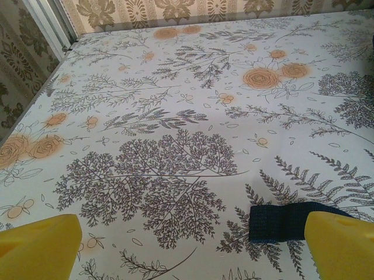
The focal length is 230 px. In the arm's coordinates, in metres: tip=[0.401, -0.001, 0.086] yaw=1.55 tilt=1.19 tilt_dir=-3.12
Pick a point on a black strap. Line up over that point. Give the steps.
Black strap: pixel (279, 222)
Going straight down, the gripper lands at: (203, 266)
Gap right in the image ≈ 0.053 m
Gap up in the image ≈ 0.023 m
Image right, in the arm's axes = (cos(yaw), sin(yaw)) = (cos(1.55), sin(1.55)) = (0.021, 1.000)
Image up, in the arm's axes = (-sin(yaw), cos(yaw)) = (-1.000, 0.021)
Move = gap right × image right + gap up × image up = 0.053 × (0.021, 1.000) + 0.023 × (-1.000, 0.021) = (-0.022, 0.053) m
Target = tip + move = (0.401, -0.001) + (-0.022, 0.053) = (0.379, 0.052) m
Length of the move = √((-0.022)² + 0.053²) = 0.057 m
Lined up before moving (within 0.02 m)? 0.057 ≥ 0.02, so no
